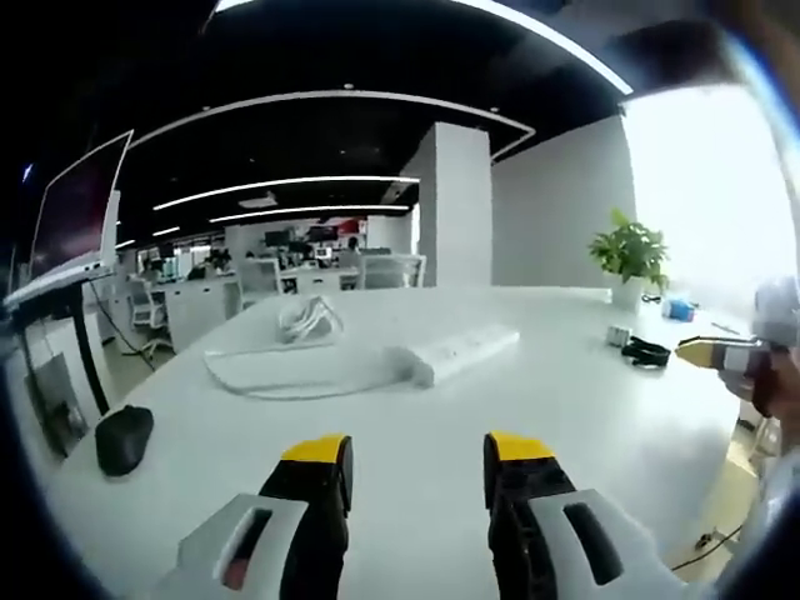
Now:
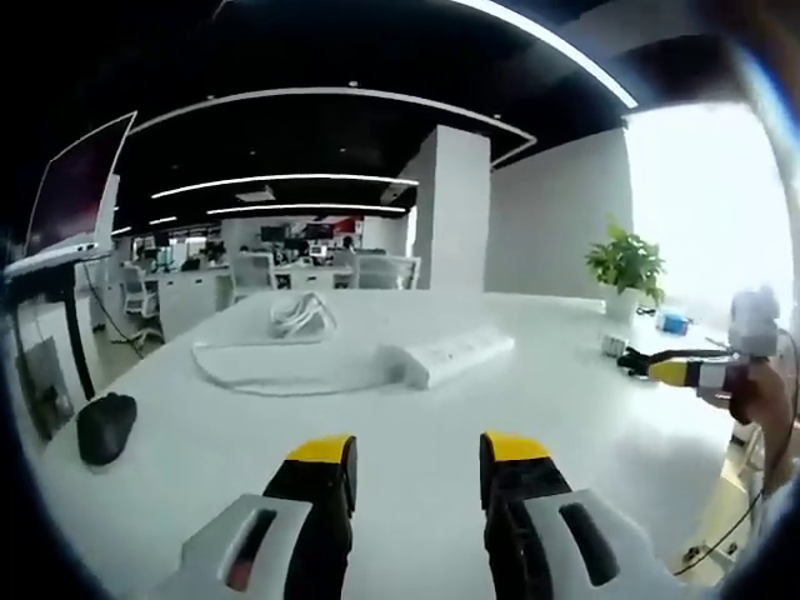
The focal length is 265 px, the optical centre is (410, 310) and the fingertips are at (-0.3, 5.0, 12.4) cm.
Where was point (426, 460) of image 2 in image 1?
[432, 456]
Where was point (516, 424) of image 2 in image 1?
[521, 420]
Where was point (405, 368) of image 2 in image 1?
[412, 366]
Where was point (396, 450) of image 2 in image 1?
[403, 447]
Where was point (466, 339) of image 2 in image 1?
[473, 335]
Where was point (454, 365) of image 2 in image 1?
[459, 362]
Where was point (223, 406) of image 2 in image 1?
[236, 413]
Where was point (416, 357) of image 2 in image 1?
[420, 356]
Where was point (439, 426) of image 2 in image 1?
[444, 423]
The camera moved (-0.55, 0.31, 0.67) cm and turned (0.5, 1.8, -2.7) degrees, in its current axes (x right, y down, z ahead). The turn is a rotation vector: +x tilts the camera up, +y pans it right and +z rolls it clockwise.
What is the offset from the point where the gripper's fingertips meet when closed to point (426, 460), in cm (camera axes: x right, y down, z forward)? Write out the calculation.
In image 1: (432, 456)
Lens distortion: too large to triangulate
Depth ≈ 16.9 cm
Right of the camera ≈ 1.2 cm
Down from the camera ≈ 10.8 cm
From the fingertips = (right, down, depth) − fingertips = (1.2, 10.8, 16.9) − (-0.3, 5.0, 12.4) = (1.5, 5.8, 4.5) cm
If I closed now, would that point be between the fingertips? no
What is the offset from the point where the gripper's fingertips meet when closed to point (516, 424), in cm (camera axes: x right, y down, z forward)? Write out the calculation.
In image 1: (521, 420)
Lens distortion: large, but it mostly cancels out here
Without the rotation = (521, 420) rotated by (-0.5, -1.8, 2.7) degrees = (506, 426)
Shift in x = 506 − 516 = -10 px
Pixels from centre = 506 − 410 = 96 px
Depth = (focal length × move right − pixels from centre × move ahead) ÷ shift = (265 × (-0.55) − 96 × 0.67) ÷ (-10) = (-145.75 − 64.32) ÷ (-10) = -210.07 ÷ (-10) = 21.0 cm
Right of the camera ≈ 9.6 cm
Down from the camera ≈ 10.3 cm
From the fingertips = (right, down, depth) − fingertips = (9.6, 10.3, 21.0) − (-0.3, 5.0, 12.4) = (9.9, 5.3, 8.6) cm
If I closed now, would that point be between the fingertips? no
